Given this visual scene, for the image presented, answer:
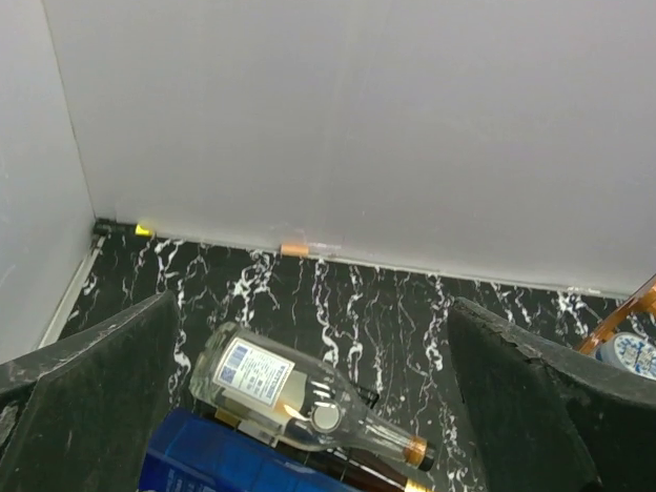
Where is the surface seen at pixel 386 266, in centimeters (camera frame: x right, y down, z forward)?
(10.8, 3.8, 85.2)

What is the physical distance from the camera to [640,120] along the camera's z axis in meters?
0.682

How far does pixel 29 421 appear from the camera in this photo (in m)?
0.073

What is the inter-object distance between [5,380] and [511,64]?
2.239 ft

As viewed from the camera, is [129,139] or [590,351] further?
[129,139]

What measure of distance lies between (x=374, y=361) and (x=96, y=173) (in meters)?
0.543

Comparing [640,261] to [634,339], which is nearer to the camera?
[634,339]

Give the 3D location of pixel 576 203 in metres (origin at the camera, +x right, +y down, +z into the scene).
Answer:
(0.426, -0.073, 0.787)

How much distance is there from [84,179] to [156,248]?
161mm

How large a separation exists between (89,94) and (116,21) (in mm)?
119

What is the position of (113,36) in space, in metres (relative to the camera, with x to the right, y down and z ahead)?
(-0.282, -0.275, 0.586)

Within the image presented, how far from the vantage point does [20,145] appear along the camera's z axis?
0.541 meters

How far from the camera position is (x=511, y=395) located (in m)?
0.102

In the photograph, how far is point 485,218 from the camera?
806 mm

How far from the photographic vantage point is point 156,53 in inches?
23.75

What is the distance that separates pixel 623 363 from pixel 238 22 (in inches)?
24.14

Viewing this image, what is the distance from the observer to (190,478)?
0.388m

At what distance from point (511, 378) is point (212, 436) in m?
0.384

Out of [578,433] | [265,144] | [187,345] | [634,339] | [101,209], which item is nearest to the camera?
[578,433]

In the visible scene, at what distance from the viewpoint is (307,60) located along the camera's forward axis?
61.6 centimetres

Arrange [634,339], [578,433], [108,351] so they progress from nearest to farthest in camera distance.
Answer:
[578,433] → [108,351] → [634,339]

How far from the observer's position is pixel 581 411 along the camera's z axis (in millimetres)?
75
